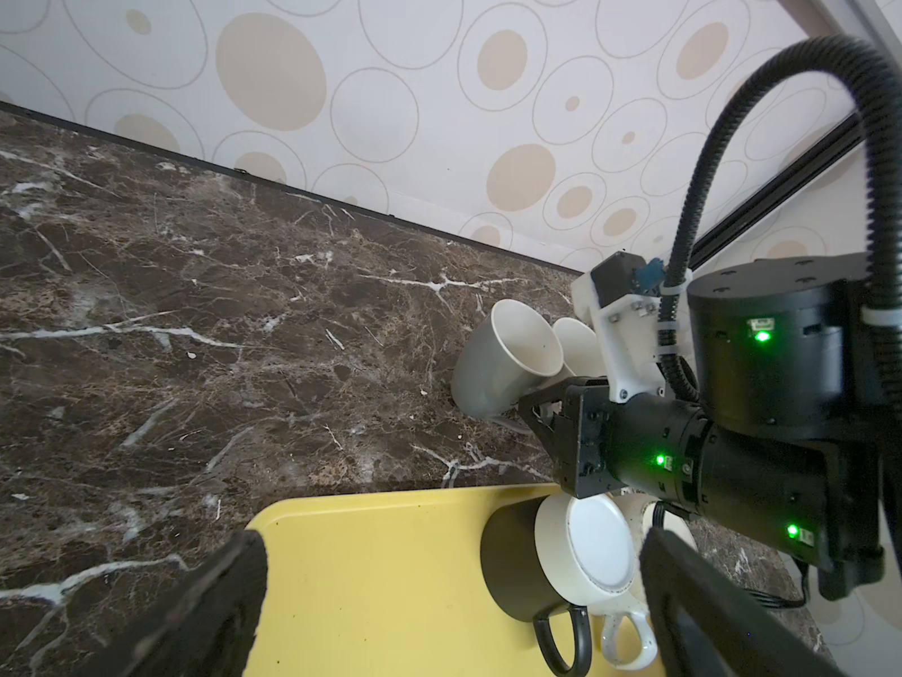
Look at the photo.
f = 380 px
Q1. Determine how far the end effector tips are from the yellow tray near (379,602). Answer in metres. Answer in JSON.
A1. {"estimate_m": 0.235}

